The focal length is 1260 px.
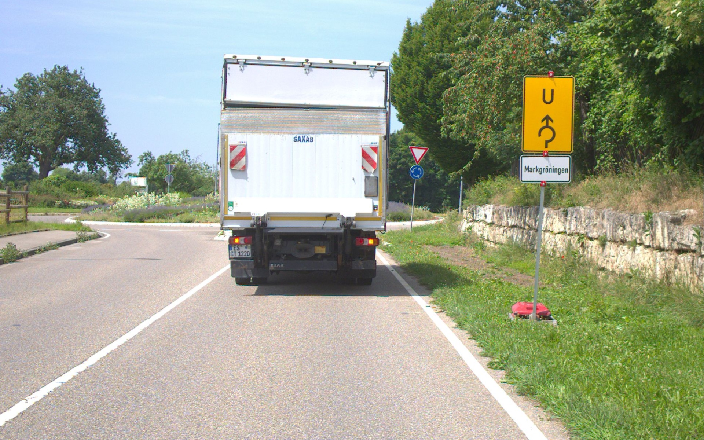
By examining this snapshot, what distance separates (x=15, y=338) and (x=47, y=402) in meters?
4.06

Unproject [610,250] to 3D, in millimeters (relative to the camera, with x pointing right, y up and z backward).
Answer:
(4548, -611, -21899)

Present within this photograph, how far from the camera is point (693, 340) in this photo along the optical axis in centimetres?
1319

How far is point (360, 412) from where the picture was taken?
914cm

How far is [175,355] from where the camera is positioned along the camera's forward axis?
1222cm

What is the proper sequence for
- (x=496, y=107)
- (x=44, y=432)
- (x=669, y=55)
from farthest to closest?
(x=496, y=107)
(x=669, y=55)
(x=44, y=432)

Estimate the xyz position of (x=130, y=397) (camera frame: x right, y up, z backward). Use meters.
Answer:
(-1.69, -1.39, -9.69)

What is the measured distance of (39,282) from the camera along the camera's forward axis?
2147cm

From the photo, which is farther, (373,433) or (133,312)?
(133,312)

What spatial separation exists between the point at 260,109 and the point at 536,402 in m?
9.97

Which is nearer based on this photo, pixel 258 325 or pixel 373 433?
pixel 373 433

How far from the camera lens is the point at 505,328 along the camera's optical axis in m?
14.2

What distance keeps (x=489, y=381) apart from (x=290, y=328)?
14.5ft

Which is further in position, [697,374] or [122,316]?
[122,316]

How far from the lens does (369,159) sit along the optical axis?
61.4 feet

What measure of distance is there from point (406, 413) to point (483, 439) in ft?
3.29

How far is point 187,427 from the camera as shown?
333 inches

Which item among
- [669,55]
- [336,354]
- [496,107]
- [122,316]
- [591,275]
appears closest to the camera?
[336,354]

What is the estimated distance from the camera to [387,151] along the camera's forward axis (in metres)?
18.7

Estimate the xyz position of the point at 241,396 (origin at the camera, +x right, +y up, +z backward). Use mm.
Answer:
(-844, -1407, -9835)

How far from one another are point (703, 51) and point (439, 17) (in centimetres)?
3597

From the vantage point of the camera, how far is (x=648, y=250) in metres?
19.6

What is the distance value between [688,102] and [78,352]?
43.9ft
